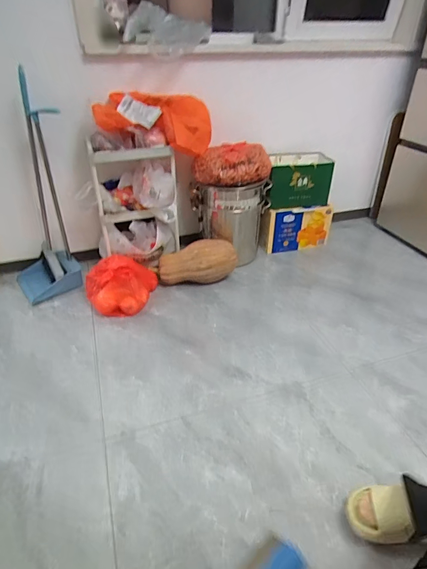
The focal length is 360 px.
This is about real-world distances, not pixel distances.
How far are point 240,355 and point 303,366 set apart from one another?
0.684ft

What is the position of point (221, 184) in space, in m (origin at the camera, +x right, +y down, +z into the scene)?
(0.029, -0.388, 1.406)

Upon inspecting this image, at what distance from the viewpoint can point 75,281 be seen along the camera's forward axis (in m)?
1.46

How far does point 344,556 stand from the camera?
2.471ft

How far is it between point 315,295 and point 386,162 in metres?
0.83

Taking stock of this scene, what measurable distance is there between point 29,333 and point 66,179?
557 millimetres

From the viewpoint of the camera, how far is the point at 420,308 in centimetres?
142.8

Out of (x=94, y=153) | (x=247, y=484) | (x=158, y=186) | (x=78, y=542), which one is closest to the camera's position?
(x=78, y=542)

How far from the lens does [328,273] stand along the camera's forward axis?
5.514ft

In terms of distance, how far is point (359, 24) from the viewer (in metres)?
1.56

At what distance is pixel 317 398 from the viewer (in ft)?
3.55

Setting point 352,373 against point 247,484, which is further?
point 352,373

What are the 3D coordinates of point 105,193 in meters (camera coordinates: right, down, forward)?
(-0.407, -0.343, 1.371)

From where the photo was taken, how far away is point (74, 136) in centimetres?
120.8

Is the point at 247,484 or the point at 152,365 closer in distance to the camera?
the point at 247,484

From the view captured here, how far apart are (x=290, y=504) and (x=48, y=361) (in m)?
0.84

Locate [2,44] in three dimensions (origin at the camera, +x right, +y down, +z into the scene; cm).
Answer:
(-57.2, -64.8, 98.4)

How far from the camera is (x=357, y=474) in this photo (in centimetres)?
90.0

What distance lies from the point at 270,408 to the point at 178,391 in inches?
11.05

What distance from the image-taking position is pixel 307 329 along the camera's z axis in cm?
133.4

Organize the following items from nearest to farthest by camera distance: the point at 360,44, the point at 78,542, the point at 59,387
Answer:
the point at 78,542 < the point at 59,387 < the point at 360,44

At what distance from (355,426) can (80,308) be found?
3.364 ft

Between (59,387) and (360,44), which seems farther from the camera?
(360,44)
